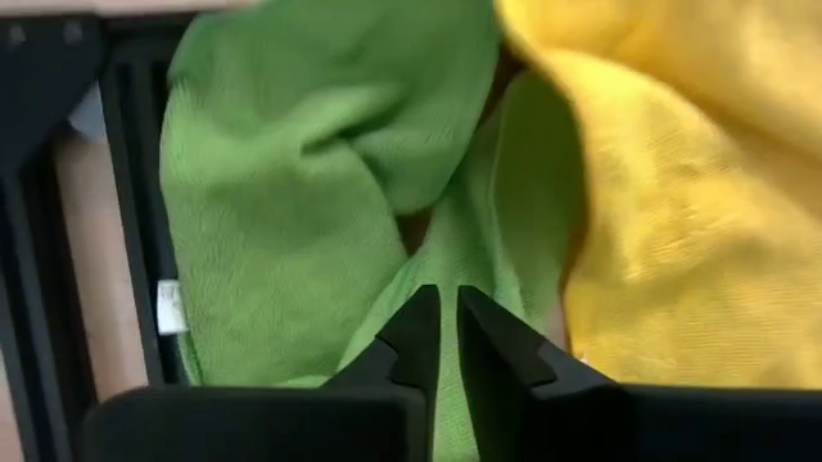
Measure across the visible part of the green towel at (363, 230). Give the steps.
Real size: about 16.3 cm
Edges: (171, 230), (568, 230)
Apparent size = 568 - 171 = 397 px
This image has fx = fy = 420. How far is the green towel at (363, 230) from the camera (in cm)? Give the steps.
Depth = focal length * real size / apparent size = 420 * 16.3 / 397 = 17.2 cm
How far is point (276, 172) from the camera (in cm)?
15.3
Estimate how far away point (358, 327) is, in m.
0.17
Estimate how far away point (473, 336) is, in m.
0.09
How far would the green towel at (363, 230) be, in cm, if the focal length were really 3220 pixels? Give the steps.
Depth = focal length * real size / apparent size = 3220 * 16.3 / 397 = 132.2 cm
